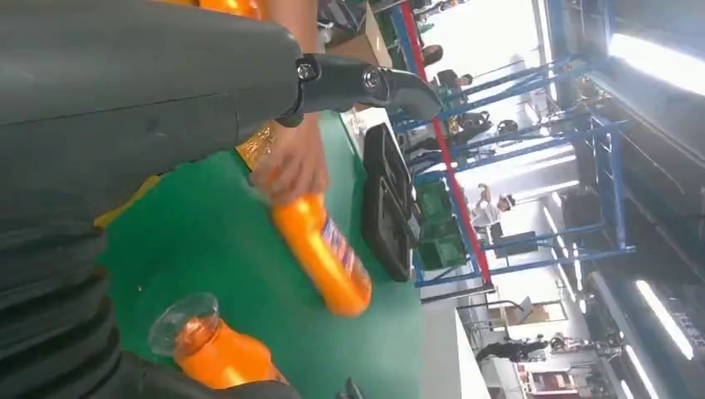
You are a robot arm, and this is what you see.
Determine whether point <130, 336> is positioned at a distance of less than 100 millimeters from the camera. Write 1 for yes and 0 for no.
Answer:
0
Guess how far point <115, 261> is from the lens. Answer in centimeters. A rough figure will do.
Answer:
roughly 28 centimeters
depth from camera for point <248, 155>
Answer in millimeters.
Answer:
roughly 465 millimeters
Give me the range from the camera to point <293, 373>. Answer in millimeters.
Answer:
roughly 442 millimeters
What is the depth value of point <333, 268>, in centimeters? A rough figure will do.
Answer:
roughly 49 centimeters
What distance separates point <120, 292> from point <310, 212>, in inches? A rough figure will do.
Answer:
roughly 9 inches
